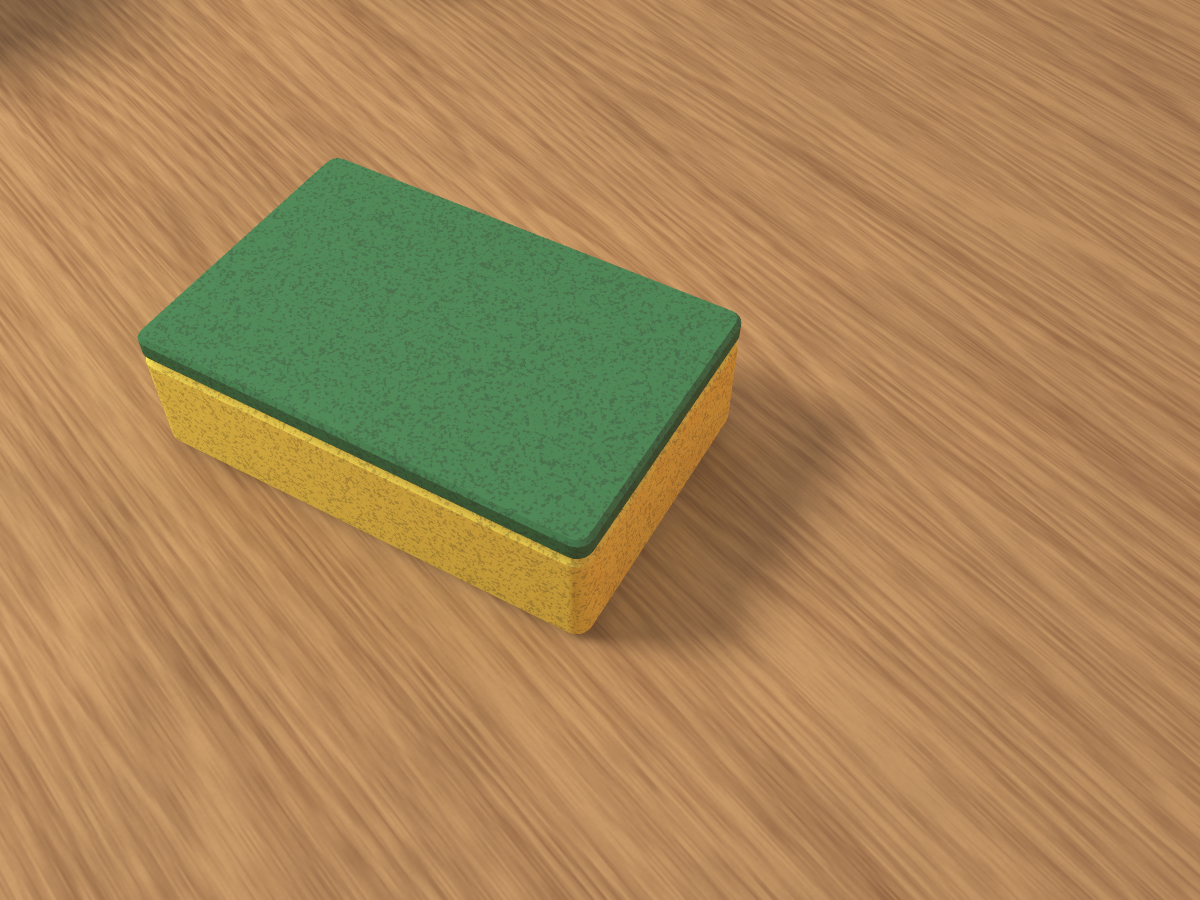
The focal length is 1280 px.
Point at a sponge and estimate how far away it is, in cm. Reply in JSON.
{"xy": [449, 385], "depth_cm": 27.3}
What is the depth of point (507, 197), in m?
0.37
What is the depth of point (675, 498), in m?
0.30
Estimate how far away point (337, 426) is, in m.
0.27
